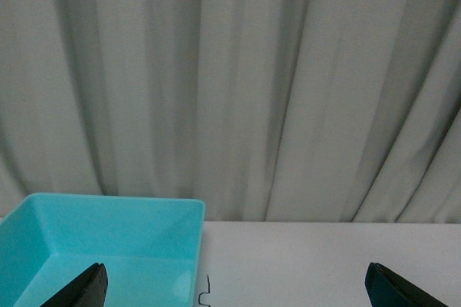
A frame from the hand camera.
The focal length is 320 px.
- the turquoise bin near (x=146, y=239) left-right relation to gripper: Left.
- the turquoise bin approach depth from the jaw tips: 295 millimeters.
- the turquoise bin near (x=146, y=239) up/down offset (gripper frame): Down by 215 millimeters.
